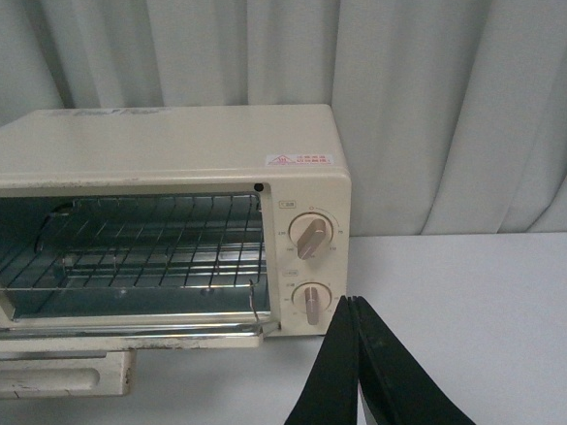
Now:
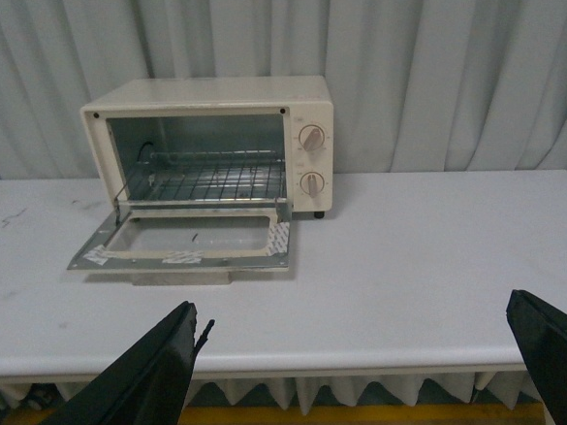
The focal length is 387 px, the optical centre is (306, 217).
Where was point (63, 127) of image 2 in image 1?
hidden
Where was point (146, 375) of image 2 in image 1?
on the gripper
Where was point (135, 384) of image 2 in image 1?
on the gripper
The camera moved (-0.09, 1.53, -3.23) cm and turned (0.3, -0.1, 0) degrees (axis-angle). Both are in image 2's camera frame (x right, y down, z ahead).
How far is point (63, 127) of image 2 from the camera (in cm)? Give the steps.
Match in image 1: hidden, so can't triangulate
Estimated depth ≈ 74.2 cm
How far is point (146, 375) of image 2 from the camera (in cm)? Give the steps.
Match in image 1: it moves with the camera, so can't triangulate
Estimated depth ≈ 7.4 cm
